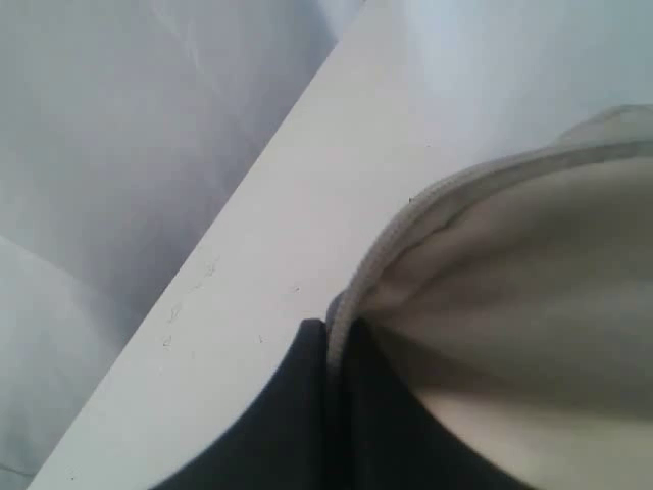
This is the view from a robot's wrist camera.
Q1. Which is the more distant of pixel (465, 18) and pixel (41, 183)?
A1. pixel (465, 18)

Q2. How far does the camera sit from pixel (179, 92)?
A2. 483 millimeters

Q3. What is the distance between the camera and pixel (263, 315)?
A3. 423 millimeters

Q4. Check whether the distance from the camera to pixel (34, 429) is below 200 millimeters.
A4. no

